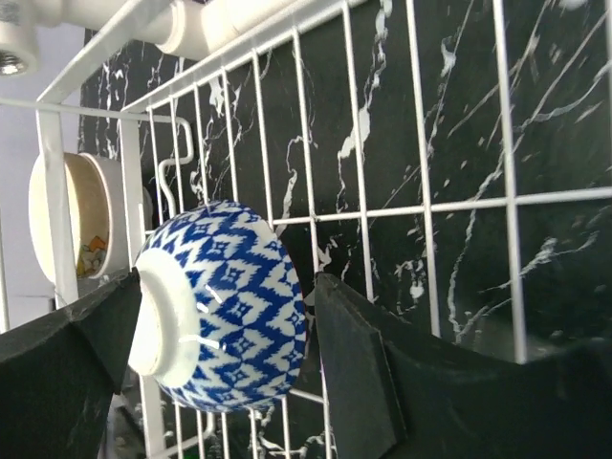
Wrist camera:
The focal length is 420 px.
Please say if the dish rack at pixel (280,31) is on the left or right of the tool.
right

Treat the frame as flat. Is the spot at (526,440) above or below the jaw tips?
below

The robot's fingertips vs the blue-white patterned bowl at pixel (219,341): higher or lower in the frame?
higher

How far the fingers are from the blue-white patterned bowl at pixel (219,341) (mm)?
42

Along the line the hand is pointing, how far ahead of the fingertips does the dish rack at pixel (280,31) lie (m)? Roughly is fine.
0.11

